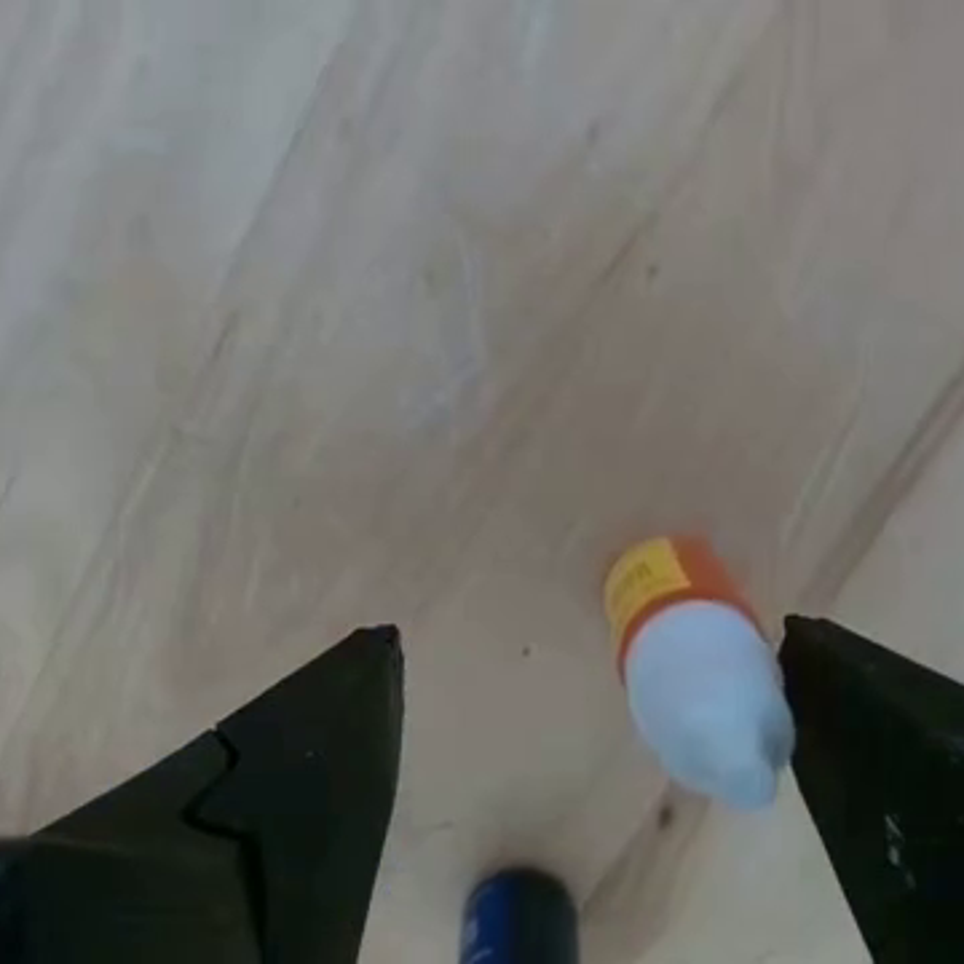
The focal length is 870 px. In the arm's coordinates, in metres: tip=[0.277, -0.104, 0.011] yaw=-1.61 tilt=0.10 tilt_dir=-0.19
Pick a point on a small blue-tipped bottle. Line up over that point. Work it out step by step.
Small blue-tipped bottle: pixel (518, 911)
Going straight down, the gripper lands at: (574, 594)
Error right in the picture ≈ -0.008 m
Error up in the picture ≈ -0.047 m
Picture right, in the arm's axes = (cos(yaw), sin(yaw)) = (cos(-1.61), sin(-1.61)) = (-0.039, -0.999)
Picture up, in the arm's axes = (-sin(yaw), cos(yaw)) = (0.999, -0.039)
Move = error right · picture right + error up · picture up = -0.008 · (-0.039, -0.999) + (-0.047) · (0.999, -0.039) = (-0.047, 0.010) m
Goal = tip + move = (0.277, -0.104) + (-0.047, 0.010) = (0.230, -0.094) m
Length of the move = √((-0.047)² + 0.010²) = 0.048 m
Lined up before the move (within 0.02 m)? 0.048 ≥ 0.02, so no
